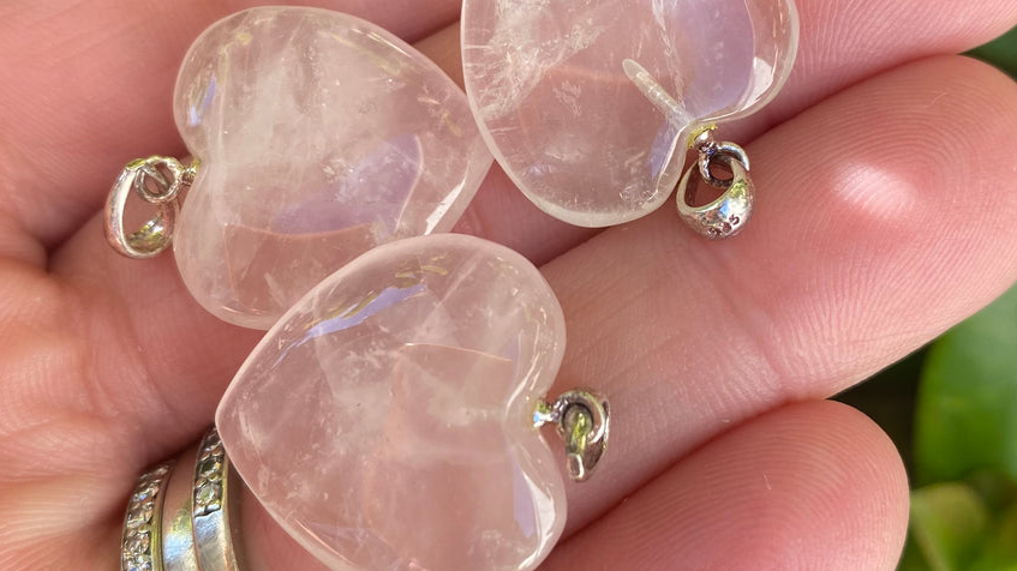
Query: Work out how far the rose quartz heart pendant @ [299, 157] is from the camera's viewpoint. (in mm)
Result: 118mm
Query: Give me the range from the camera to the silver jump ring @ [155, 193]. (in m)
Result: 0.121m
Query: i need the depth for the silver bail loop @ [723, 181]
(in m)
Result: 0.116m
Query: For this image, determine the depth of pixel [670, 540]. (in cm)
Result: 10.6cm
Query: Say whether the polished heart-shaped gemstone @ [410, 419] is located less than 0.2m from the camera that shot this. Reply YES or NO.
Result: YES
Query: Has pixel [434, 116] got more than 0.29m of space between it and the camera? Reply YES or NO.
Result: NO
